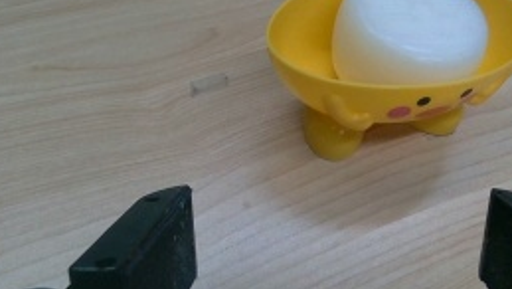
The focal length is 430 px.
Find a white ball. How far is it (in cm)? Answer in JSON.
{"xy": [412, 26], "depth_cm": 17.2}
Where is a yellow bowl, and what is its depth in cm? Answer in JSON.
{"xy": [350, 105], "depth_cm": 17.2}
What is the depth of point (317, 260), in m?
0.185
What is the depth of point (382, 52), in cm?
17.1
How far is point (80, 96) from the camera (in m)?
0.214
